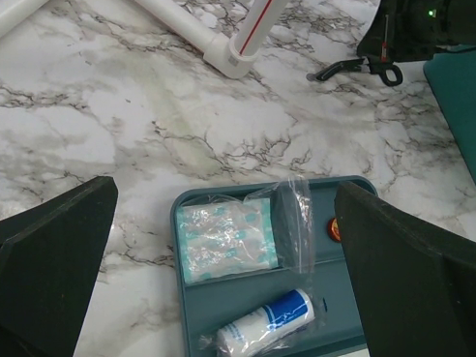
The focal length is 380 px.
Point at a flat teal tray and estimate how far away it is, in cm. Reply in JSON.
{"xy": [245, 294], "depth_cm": 33.7}
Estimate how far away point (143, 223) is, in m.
0.336
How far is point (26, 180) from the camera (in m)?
0.318
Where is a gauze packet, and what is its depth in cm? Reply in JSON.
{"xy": [221, 236], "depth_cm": 34.4}
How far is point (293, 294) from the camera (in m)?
0.332
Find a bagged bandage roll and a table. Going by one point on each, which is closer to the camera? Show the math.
Bagged bandage roll: pixel (264, 327), depth ≈ 30.7 cm
Table: pixel (312, 124), depth ≈ 43.3 cm
Depths: 30.7 < 43.3
Answer: bagged bandage roll
